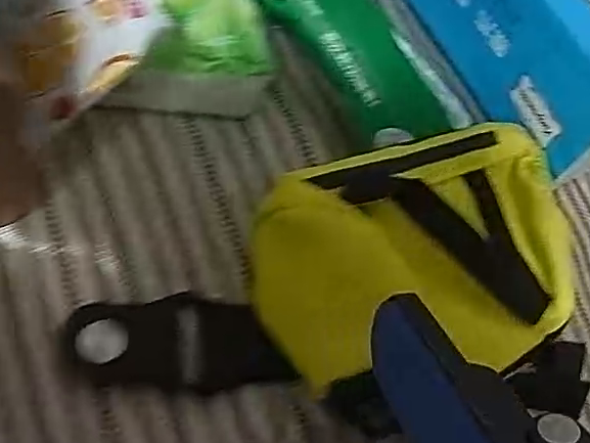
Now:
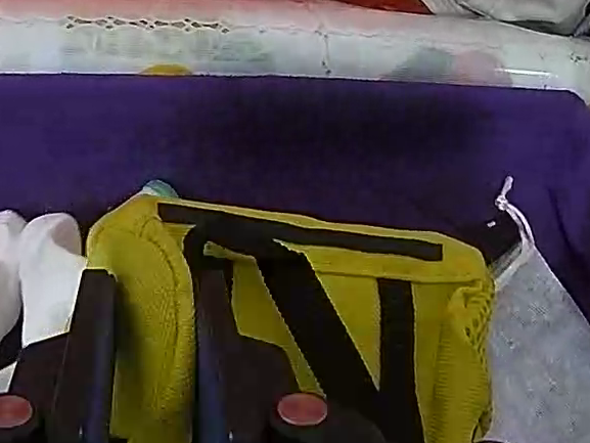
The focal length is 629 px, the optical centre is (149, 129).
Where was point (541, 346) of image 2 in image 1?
out of view
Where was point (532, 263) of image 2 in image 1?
out of view
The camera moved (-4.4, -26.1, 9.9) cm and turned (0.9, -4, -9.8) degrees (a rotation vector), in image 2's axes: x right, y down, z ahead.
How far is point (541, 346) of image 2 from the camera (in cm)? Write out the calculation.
Same point in image 1: out of view, so can't triangulate
Estimated depth ≈ 20.4 cm
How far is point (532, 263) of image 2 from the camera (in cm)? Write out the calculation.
Same point in image 1: out of view, so can't triangulate
Estimated depth ≈ 22.1 cm
